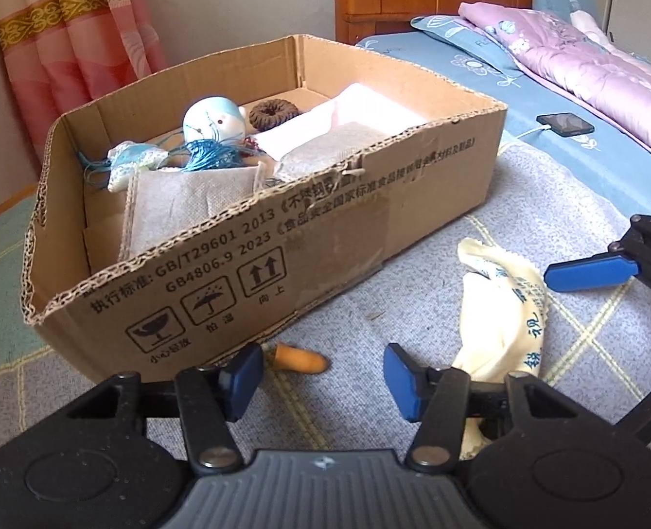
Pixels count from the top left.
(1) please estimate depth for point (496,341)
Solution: Approx. 13.2 cm
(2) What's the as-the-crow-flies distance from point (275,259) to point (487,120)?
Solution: Approx. 13.1 cm
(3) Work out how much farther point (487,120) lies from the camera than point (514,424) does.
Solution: Approx. 10.5 cm
